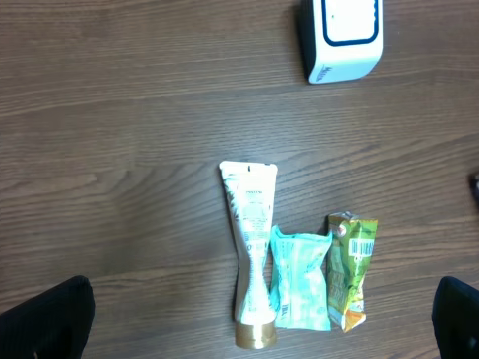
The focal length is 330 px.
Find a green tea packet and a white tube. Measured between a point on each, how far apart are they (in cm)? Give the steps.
Green tea packet: at (352, 229), depth: about 37.5 cm
White tube: at (248, 178), depth: about 38.9 cm
Gap across the image: about 13.4 cm
Depth gap = 38.9 - 37.5 = 1.4 cm
Straight-line distance = sqrt(gap across the image^2 + depth gap^2) = sqrt(13.4^2 + 1.4^2) = 13.5 cm
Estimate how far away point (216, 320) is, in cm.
39.6
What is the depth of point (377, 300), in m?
0.43
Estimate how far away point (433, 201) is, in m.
0.46
